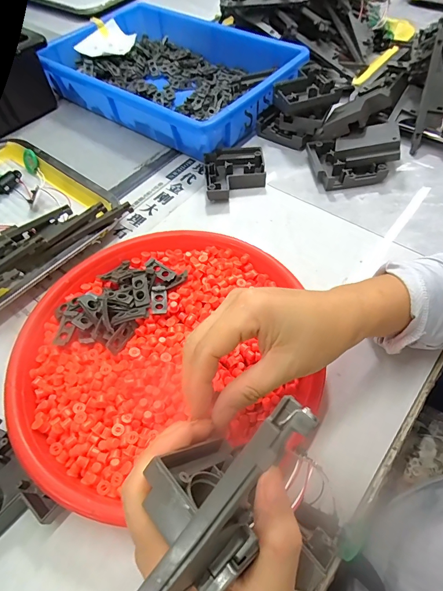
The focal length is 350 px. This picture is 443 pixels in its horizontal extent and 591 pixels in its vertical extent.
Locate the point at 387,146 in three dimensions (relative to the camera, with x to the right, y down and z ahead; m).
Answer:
(0.197, -0.175, 0.411)

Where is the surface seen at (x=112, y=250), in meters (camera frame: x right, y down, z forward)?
(-0.109, -0.044, 0.357)

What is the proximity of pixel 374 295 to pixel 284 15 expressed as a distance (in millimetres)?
545

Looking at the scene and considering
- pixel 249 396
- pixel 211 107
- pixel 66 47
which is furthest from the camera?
pixel 66 47

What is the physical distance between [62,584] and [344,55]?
731 millimetres

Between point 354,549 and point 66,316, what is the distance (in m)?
0.288

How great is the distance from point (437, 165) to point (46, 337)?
0.503 metres

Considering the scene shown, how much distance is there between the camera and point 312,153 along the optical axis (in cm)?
45.4

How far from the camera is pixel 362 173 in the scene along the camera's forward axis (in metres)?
0.427

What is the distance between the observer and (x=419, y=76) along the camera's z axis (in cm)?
45.9

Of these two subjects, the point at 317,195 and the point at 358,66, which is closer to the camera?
the point at 317,195

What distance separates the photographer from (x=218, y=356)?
19.3cm

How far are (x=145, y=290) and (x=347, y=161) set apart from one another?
11.74 inches

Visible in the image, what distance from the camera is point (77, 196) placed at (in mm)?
449

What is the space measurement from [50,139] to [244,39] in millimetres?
339

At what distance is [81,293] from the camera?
34.1 centimetres

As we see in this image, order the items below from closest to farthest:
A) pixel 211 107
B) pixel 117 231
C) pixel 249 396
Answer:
1. pixel 249 396
2. pixel 117 231
3. pixel 211 107

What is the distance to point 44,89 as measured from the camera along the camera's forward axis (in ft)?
1.863

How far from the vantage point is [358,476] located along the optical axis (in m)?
0.245

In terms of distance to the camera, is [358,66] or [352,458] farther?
[358,66]

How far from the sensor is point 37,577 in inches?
9.07

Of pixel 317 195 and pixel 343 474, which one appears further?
pixel 317 195

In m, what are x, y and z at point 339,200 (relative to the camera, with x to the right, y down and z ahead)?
(0.144, -0.114, 0.419)
